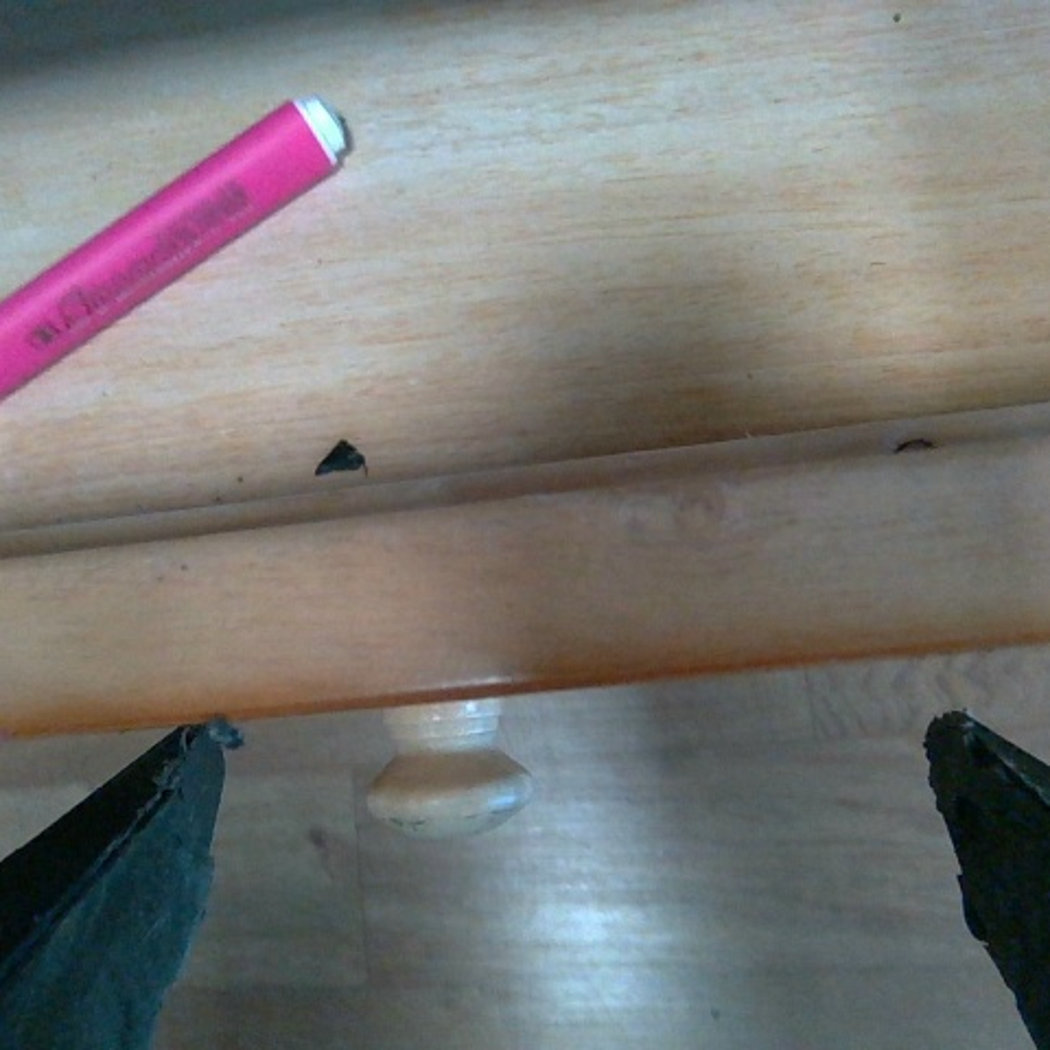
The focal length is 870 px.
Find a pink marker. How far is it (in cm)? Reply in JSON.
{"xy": [84, 285], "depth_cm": 18.5}
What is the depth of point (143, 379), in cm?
18.7
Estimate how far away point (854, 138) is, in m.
0.18
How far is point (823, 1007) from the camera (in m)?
0.41
